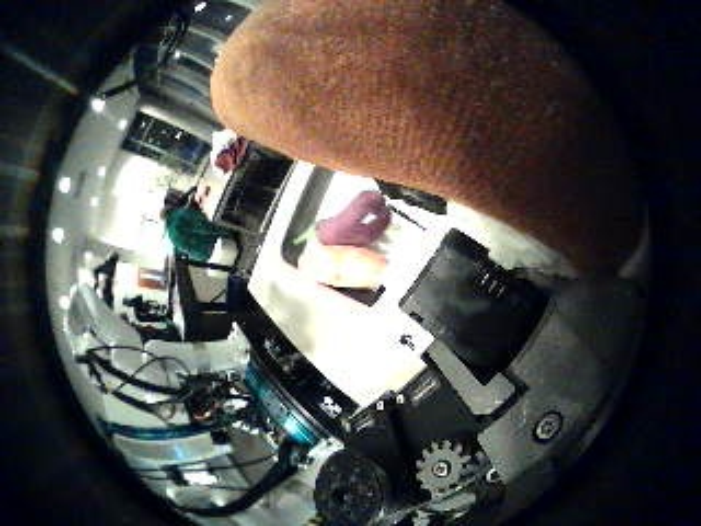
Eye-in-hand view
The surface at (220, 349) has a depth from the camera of 39.9 centimetres.
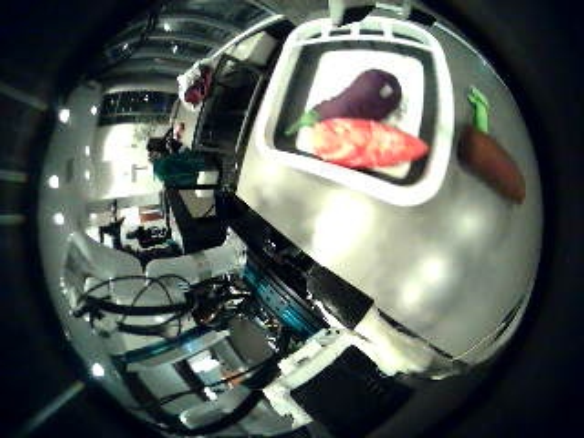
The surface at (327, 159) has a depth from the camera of 18.2 centimetres.
